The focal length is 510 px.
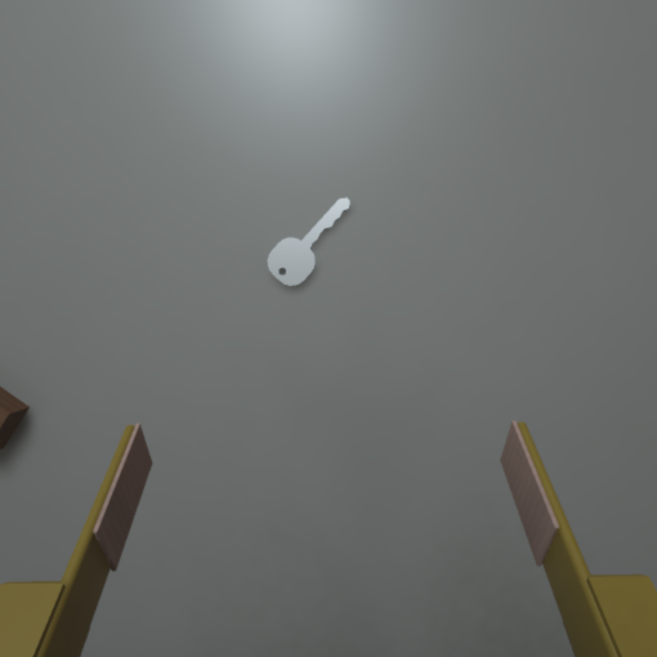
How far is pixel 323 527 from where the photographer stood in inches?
10.67

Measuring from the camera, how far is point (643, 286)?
0.822 feet

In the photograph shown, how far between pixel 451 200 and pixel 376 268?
2.01 inches

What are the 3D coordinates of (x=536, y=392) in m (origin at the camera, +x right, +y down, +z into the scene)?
(0.106, 0.032, 0.258)

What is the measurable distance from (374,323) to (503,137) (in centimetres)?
11.4

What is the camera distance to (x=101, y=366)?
0.901 feet

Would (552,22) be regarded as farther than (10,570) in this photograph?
No

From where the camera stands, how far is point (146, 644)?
0.927 ft

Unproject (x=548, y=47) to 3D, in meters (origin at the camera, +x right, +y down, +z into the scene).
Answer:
(0.109, -0.140, 0.247)

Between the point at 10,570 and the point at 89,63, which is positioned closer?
the point at 89,63

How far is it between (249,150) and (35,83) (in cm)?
12.1

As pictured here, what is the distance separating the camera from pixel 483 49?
24.9 centimetres

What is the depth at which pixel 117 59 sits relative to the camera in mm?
264

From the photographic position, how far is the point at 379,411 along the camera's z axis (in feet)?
0.869

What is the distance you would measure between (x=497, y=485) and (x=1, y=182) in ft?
1.011

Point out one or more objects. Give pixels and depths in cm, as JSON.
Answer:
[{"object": "key", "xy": [300, 251], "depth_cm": 26.0}]

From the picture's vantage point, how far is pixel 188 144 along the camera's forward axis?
0.865ft
